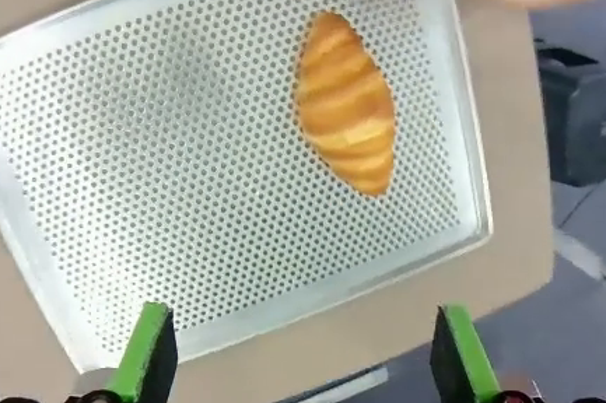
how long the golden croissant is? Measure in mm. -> About 125 millimeters
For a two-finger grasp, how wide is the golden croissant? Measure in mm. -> About 72 millimeters
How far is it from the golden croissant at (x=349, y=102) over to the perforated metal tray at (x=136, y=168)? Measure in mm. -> About 170 millimeters
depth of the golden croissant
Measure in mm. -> About 356 millimeters
